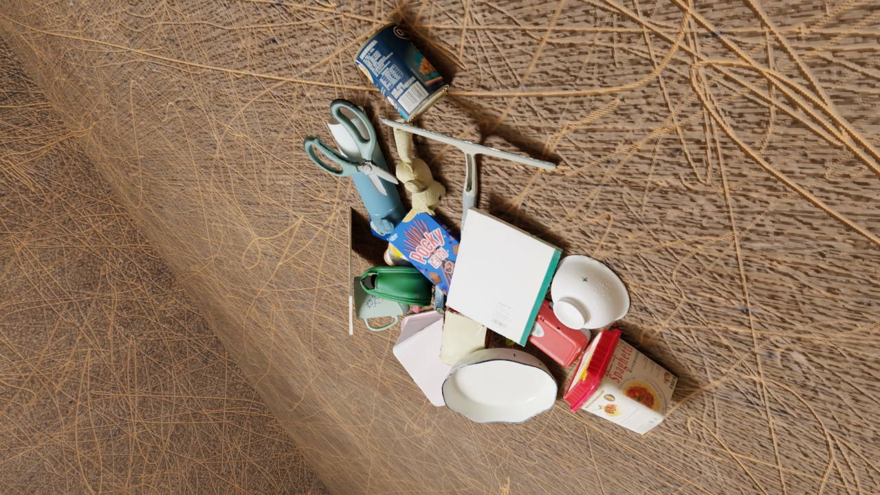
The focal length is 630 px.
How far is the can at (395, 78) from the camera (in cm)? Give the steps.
Endpoints: (372, 35), (431, 105)
Actual size ≈ 12.2 cm
Size in pixels = √((431 - 372)² + (105 - 35)²) = 92 px
Distance from the camera = focal length · actual size / size in pixels = 630 · 12.2 / 92 = 83.5 cm
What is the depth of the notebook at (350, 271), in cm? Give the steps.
Endpoints: (349, 207), (351, 335)
Actual size ≈ 25.4 cm
Size in pixels = √((351 - 349)² + (335 - 207)²) = 128 px
Distance from the camera = focal length · actual size / size in pixels = 630 · 25.4 / 128 = 125.0 cm
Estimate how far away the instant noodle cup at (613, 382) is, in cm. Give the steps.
Endpoints: (577, 363), (671, 396)
Actual size ≈ 14.4 cm
Size in pixels = √((671 - 577)² + (396 - 363)²) = 100 px
Distance from the camera = focal length · actual size / size in pixels = 630 · 14.4 / 100 = 90.7 cm
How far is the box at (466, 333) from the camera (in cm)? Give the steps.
Endpoints: (452, 309), (452, 365)
Actual size ≈ 10.2 cm
Size in pixels = 365 - 309 = 56 px
Distance from the camera = focal length · actual size / size in pixels = 630 · 10.2 / 56 = 114.8 cm
